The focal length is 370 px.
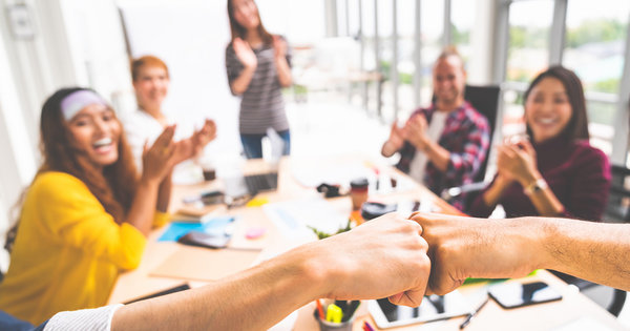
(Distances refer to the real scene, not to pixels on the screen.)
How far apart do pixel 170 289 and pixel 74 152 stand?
67 cm

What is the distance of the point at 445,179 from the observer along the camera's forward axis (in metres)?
2.10

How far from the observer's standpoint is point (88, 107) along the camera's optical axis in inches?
53.2

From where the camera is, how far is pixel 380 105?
22.5ft

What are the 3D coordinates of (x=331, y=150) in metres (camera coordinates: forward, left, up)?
(5.25, -0.23, 0.21)

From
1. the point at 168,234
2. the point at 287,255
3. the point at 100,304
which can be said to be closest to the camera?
the point at 287,255

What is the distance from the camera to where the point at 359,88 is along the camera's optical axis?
810cm

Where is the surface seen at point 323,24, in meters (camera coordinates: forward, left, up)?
(7.57, -0.18, 2.85)

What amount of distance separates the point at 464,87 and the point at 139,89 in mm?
2048

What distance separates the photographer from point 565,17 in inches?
126

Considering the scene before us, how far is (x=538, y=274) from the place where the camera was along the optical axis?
105 cm

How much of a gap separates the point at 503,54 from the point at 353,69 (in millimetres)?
2797

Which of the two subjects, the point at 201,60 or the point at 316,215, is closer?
the point at 316,215

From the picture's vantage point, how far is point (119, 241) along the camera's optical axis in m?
1.20

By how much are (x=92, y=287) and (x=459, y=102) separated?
79.2 inches

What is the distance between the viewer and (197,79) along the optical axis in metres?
4.00

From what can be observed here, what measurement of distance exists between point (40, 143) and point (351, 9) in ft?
23.4

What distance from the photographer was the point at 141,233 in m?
1.31

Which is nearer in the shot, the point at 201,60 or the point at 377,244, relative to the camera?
the point at 377,244

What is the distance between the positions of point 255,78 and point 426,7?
10.8 feet

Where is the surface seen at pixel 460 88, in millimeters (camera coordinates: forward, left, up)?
(2172, -844, 445)

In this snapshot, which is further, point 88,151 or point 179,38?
point 179,38

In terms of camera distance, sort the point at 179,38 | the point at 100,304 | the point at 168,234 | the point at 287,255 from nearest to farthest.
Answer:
the point at 287,255
the point at 100,304
the point at 168,234
the point at 179,38
